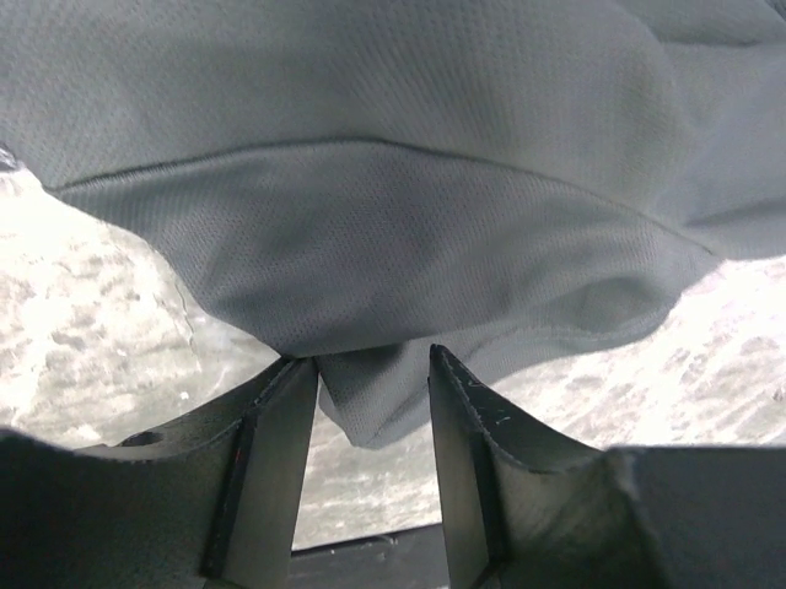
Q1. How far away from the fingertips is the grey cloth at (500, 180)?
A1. 65 millimeters.

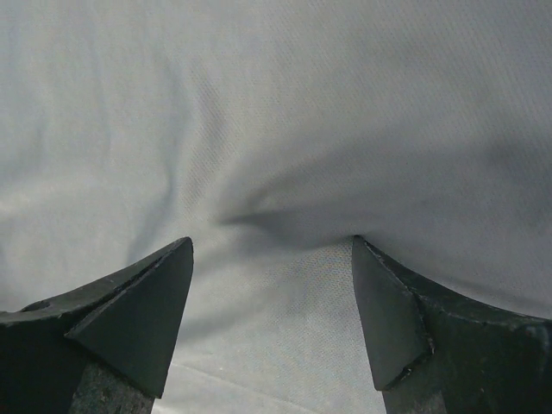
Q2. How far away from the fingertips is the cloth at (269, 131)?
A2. 50 millimeters.

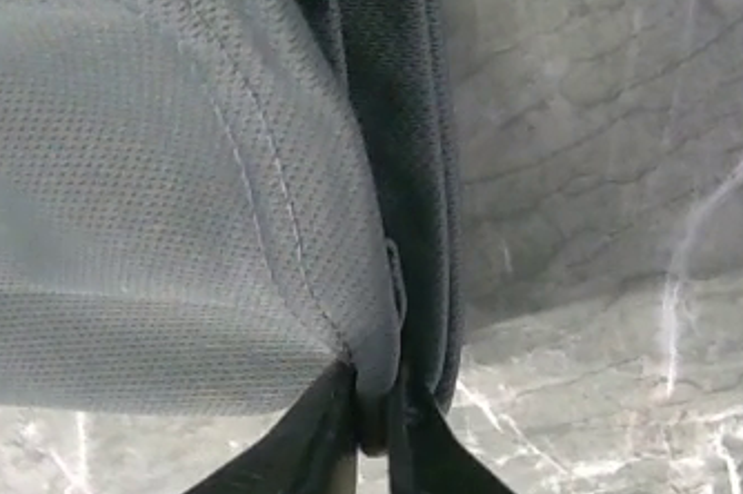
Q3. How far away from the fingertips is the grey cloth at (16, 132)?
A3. 69 millimeters.

